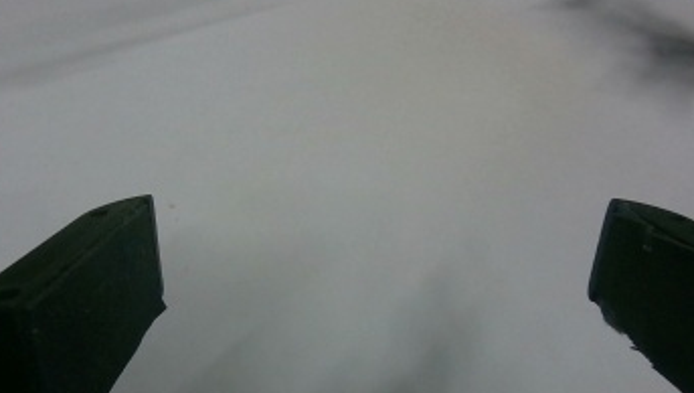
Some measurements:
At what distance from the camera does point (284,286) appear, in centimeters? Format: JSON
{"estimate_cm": 14.0}

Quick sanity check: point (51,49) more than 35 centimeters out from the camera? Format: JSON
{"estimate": false}

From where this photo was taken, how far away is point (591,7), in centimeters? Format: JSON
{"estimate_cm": 38.4}

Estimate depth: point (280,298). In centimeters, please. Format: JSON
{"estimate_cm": 13.7}

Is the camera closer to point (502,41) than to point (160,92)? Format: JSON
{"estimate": false}

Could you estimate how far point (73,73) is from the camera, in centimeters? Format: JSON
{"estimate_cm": 17.5}

